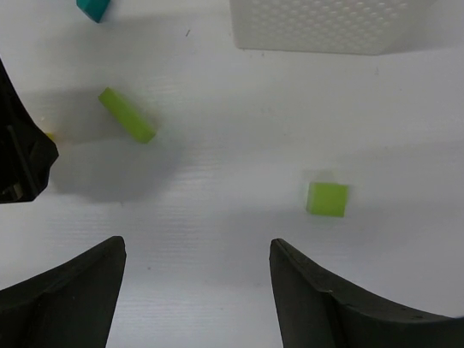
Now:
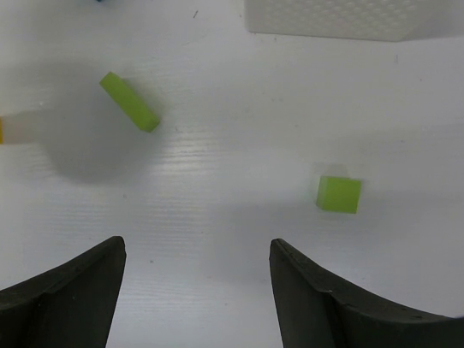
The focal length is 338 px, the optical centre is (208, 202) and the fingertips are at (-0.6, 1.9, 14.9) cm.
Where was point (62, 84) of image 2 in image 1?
[62, 100]
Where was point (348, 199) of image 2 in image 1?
[336, 203]
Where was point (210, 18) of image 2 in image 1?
[201, 36]
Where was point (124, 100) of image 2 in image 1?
[121, 114]
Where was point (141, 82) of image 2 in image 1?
[137, 97]
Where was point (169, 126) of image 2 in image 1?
[165, 138]
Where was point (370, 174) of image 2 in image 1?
[358, 180]
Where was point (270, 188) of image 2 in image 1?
[263, 195]
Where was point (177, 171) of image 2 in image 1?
[173, 181]
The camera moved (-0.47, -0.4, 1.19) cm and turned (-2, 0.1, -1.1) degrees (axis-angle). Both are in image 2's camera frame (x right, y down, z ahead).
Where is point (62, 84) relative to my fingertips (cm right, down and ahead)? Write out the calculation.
Match in image 1: (62, 100)
Lens distortion: small
With the camera's turn undone = (62, 100) rotated by (2, -0.1, 1.1) degrees = (62, 84)
Parallax in x = 62 - 62 = 0 px, too small to triangulate
Estimated depth: about 28.9 cm
Right of the camera: about -12.7 cm
Down from the camera: about -10.3 cm
From the fingertips = (right, down, depth) - fingertips = (-12.7, -10.3, 28.9) - (-0.6, 1.9, 14.9) = (-12.1, -12.2, 14.0) cm
Between the fingers? no
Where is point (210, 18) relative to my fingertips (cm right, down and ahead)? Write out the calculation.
Match in image 1: (201, 36)
Lens distortion: small
With the camera's turn undone = (201, 36) rotated by (2, -0.1, 1.1) degrees = (204, 21)
Parallax in x = 204 - 210 = -6 px, too small to triangulate
Estimated depth: about 26.7 cm
Right of the camera: about 0.1 cm
Down from the camera: about -14.8 cm
From the fingertips = (right, down, depth) - fingertips = (0.1, -14.8, 26.7) - (-0.6, 1.9, 14.9) = (0.7, -16.7, 11.8) cm
Between the fingers? no
